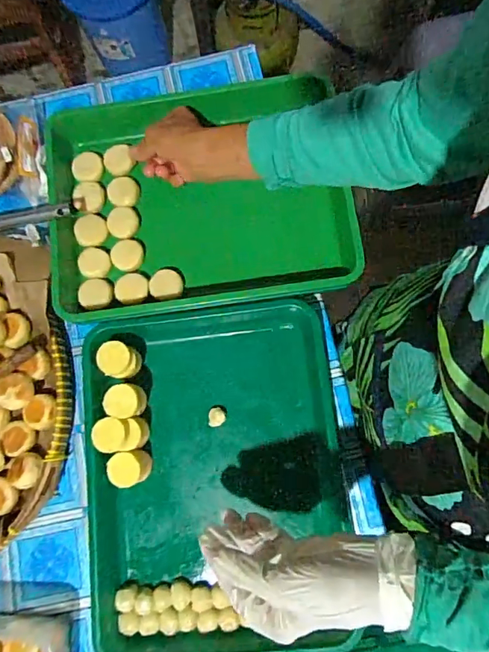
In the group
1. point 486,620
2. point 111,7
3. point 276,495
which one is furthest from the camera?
point 111,7

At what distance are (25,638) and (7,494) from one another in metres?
0.142

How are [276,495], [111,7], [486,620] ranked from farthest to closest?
[111,7] → [276,495] → [486,620]

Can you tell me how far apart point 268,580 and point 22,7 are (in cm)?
152.1

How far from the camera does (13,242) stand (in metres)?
0.534

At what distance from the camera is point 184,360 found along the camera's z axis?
1.774ft

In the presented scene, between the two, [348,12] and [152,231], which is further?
[348,12]

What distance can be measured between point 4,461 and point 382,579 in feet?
1.392

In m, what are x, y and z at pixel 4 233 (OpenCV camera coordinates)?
(-0.295, -0.113, 0.551)

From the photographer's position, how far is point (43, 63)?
139.5 centimetres

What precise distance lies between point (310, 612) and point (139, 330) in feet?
1.098

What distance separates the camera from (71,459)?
1.725 feet

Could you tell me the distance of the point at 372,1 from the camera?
1.378 meters

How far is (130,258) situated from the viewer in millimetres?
541

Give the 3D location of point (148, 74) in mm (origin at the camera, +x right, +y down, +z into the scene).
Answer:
(-131, -344, 614)

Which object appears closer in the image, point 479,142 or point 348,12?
point 479,142

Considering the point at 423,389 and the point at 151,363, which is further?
the point at 151,363

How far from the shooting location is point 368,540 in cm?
33.8

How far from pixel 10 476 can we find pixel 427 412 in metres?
0.448

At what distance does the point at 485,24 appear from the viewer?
12.24 inches

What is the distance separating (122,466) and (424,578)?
1.024ft

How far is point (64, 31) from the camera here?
1316mm

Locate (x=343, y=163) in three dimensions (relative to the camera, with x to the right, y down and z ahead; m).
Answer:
(0.090, -0.149, 0.410)
